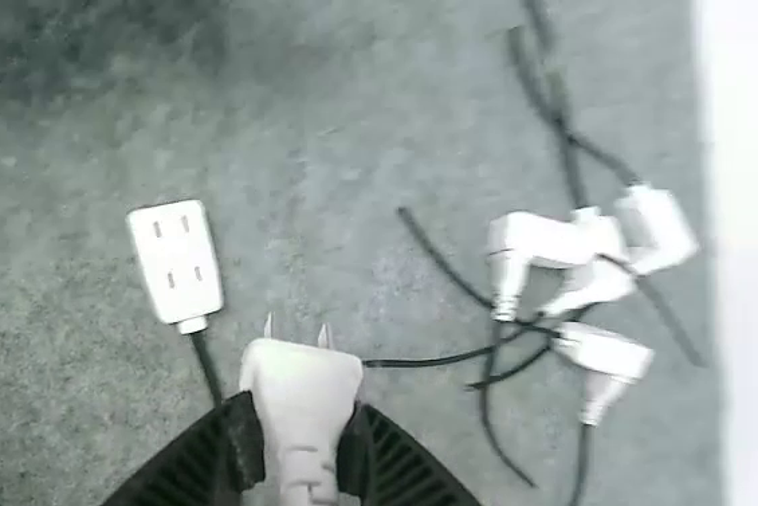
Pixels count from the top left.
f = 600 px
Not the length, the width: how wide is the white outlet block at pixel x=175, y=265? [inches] I'd estimate 1.2 inches.
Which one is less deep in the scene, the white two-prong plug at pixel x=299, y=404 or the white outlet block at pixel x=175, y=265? The white two-prong plug is closer to the camera.
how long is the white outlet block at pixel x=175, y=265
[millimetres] 50 millimetres.
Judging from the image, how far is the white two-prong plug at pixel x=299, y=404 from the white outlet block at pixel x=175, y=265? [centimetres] They're about 14.9 centimetres apart.
